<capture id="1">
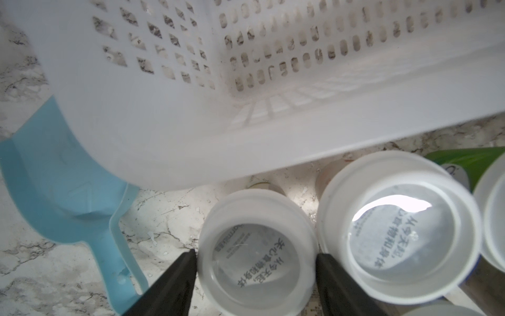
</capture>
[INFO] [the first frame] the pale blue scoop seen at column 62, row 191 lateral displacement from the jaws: 199 mm left.
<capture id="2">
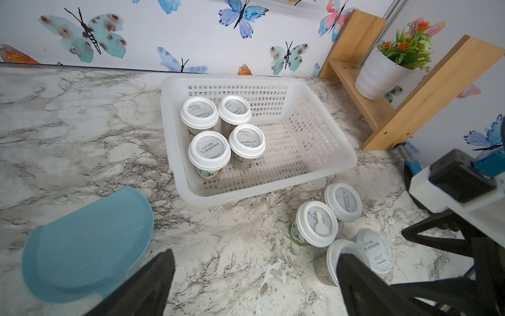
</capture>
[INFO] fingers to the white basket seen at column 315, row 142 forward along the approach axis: 333 mm.
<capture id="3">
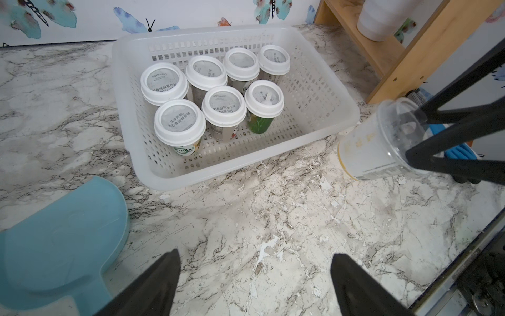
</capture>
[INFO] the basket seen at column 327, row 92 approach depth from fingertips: 278 mm.
